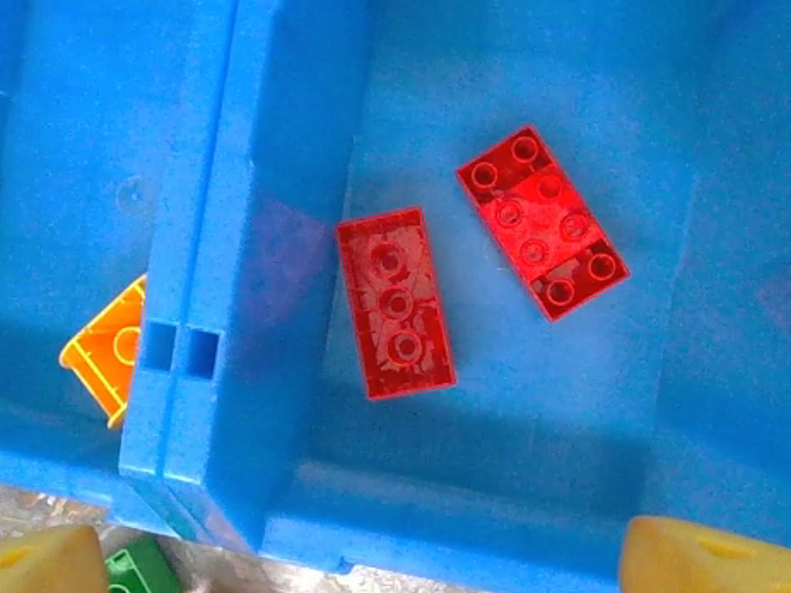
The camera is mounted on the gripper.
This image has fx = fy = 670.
- To drag a cursor across this photo from the green brick seen at (142, 583) to the long red lego seen at (397, 310), which way would you move the mouse, left or right?
= right
- Would sliding the long red lego seen at (397, 310) rightward in the image start closing the horizontal gap to the green brick seen at (142, 583)?
= no
